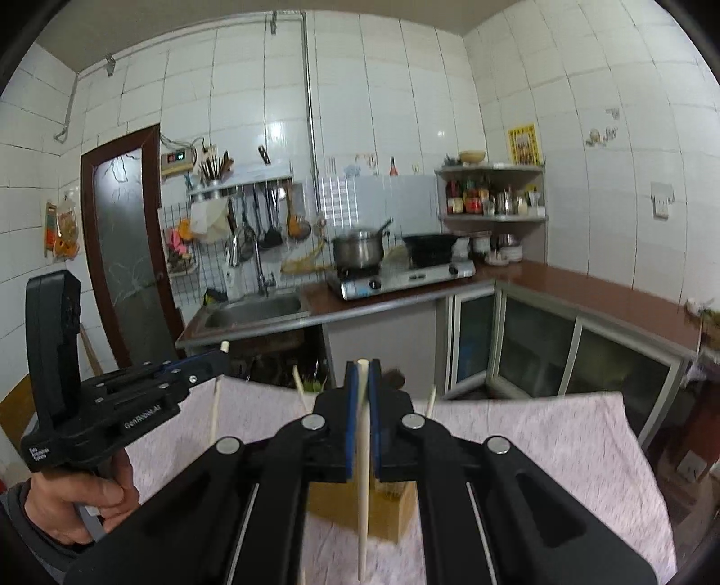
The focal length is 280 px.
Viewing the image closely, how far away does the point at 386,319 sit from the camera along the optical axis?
124.3 centimetres

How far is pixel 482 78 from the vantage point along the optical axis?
153.1cm

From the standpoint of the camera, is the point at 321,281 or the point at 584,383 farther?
the point at 321,281

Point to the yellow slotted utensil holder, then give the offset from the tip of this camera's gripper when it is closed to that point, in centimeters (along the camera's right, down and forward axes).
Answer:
[389, 513], offset (3.0, 19.6, 9.9)

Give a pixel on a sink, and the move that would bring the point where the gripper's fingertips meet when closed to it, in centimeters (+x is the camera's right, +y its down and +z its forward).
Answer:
(254, 313), offset (-47.5, 4.2, 104.8)

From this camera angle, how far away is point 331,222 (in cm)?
157.7

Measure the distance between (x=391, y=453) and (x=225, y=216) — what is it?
1489 millimetres

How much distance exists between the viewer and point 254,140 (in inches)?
51.90

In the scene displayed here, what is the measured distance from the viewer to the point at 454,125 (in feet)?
5.501

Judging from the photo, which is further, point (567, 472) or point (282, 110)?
point (282, 110)

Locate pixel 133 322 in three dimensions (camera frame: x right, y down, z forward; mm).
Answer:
(-1463, 171, 1339)

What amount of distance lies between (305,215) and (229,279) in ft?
1.819

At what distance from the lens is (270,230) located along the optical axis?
52.88 inches

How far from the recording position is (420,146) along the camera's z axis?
5.377ft

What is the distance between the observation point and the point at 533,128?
1.325m

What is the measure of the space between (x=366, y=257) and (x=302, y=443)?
1226 mm

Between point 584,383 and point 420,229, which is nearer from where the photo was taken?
point 584,383

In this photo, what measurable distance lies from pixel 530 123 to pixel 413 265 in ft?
4.354

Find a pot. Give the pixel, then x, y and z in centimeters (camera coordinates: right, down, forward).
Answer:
(360, 252), at (0.0, -19.8, 126.4)

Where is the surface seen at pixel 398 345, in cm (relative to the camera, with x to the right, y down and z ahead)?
(17.9, 23.7, 131.0)
